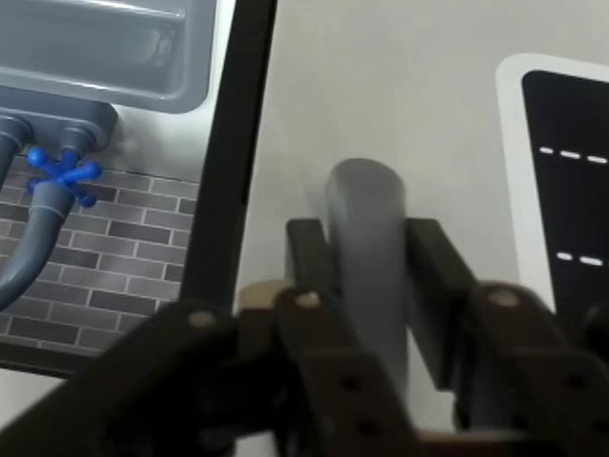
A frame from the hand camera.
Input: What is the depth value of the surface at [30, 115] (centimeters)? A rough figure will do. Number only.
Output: 46
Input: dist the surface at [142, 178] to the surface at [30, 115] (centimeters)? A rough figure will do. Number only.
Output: 10
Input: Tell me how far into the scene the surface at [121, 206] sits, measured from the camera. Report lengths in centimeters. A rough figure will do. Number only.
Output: 52
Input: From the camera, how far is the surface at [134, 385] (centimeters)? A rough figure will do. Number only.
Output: 10
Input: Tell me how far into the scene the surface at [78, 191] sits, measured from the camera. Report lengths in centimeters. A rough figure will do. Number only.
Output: 46
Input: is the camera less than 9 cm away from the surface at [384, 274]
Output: No
